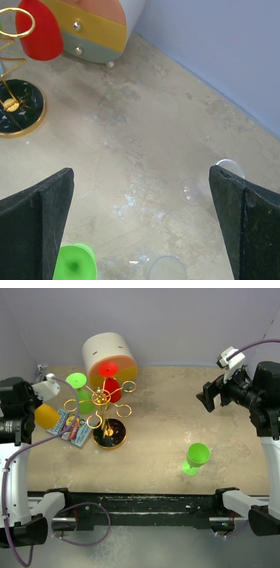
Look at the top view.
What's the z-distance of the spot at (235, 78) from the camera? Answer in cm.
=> It's 65.4 centimeters away.
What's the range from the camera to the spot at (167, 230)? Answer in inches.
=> Depth: 20.7 inches.
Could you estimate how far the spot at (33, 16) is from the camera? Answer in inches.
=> I'd estimate 16.0 inches.
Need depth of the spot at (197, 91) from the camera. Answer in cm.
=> Its depth is about 69.4 centimeters.
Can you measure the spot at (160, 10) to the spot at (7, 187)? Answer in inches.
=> 23.8 inches or so.
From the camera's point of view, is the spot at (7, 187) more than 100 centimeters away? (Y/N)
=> N
